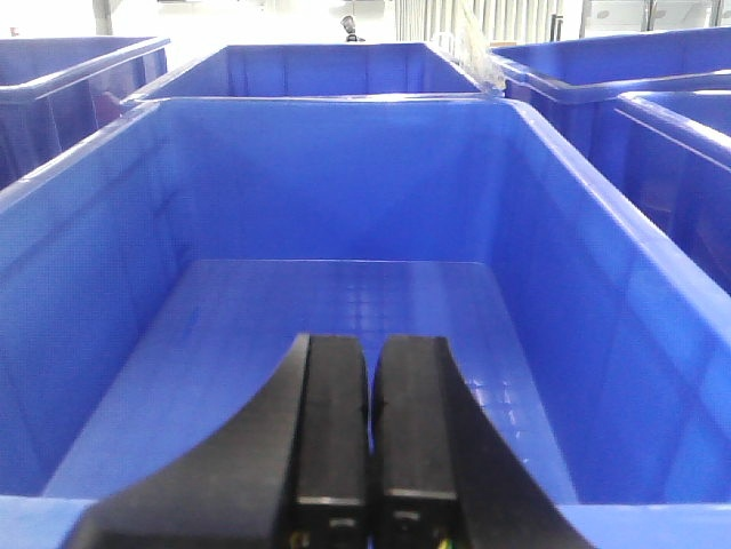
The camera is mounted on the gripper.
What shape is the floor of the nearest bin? The floor of the nearest bin is rectangular.
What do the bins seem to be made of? Plastic
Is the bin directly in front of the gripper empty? Yes, it looks empty.
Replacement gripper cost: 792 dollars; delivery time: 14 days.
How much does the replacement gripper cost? The replacement gripper costs 792 dollars.
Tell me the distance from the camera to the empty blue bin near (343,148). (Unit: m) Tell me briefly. About 0.509 m from the camera.
